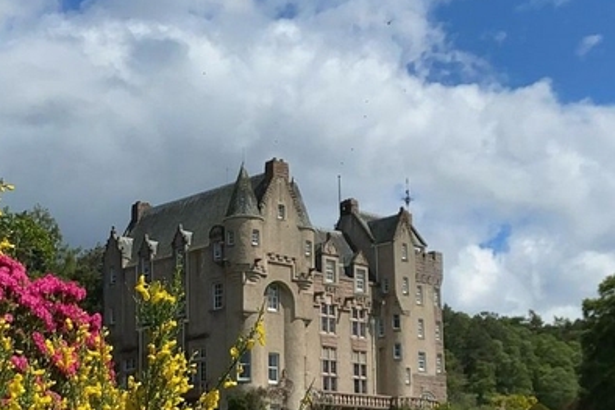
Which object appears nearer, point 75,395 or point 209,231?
point 75,395

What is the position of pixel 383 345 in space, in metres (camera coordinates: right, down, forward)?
(4.71, 8.75, 59.72)

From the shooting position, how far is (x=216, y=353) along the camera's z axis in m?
50.8

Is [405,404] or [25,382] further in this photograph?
[405,404]

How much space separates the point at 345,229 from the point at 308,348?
1149cm

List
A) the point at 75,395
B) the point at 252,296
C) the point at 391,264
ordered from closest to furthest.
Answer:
1. the point at 75,395
2. the point at 252,296
3. the point at 391,264

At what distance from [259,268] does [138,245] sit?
1131 cm

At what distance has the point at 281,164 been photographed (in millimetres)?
53972

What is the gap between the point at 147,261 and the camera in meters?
56.2

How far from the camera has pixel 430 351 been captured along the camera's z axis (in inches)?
2434

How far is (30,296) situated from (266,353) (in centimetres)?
4011

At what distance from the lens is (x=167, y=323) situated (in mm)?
4172

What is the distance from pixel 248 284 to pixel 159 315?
152ft

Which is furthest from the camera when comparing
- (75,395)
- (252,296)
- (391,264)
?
(391,264)

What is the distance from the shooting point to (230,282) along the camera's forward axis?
5078 centimetres

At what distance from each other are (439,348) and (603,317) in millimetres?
23567

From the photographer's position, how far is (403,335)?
5978cm

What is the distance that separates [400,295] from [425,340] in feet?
12.4

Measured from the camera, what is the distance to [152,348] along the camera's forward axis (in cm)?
421

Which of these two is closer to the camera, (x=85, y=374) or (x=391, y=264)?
(x=85, y=374)

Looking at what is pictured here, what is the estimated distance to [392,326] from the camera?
59.8m

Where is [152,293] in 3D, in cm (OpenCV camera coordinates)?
(-67, 38, 410)

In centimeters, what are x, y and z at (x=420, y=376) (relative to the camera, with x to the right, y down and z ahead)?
(715, 1087, 6073)
